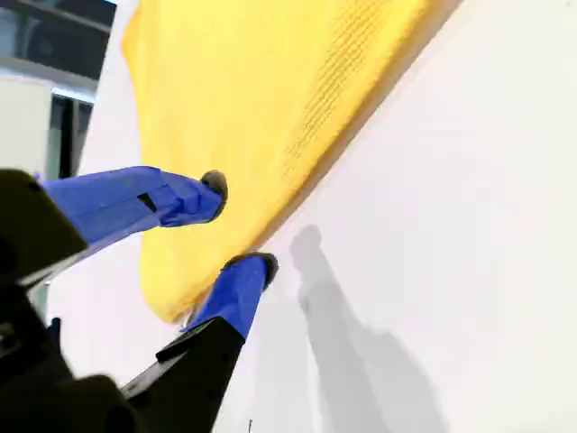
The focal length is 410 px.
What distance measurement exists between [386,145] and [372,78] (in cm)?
2.3

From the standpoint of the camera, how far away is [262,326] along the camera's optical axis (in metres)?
0.18

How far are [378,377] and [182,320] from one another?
155mm

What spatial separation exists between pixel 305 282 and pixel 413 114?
75 millimetres

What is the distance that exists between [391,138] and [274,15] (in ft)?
0.33

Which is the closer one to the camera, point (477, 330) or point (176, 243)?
point (477, 330)

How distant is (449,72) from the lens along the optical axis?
122 millimetres

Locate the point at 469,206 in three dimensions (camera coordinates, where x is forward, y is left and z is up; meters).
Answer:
(0.113, -0.049, 0.003)

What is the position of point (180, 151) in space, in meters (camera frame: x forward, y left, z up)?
(0.291, 0.079, 0.046)

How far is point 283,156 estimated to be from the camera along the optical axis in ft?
0.57

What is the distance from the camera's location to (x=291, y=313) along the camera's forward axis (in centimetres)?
16.7

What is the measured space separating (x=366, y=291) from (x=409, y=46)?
82 millimetres

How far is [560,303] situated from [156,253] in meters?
0.25

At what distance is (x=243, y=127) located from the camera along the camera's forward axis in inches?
8.48

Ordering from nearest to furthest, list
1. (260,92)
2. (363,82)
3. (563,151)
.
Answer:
(563,151)
(363,82)
(260,92)

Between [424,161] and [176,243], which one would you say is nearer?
[424,161]

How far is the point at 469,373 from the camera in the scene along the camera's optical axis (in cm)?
10.7

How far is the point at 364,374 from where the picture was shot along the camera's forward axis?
0.439 feet

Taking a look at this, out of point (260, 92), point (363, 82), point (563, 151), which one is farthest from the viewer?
point (260, 92)

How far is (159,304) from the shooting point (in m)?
0.27

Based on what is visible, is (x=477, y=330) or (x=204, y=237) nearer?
(x=477, y=330)

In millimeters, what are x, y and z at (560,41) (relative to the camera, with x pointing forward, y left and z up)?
(98, -65, 42)

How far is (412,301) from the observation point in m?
0.12
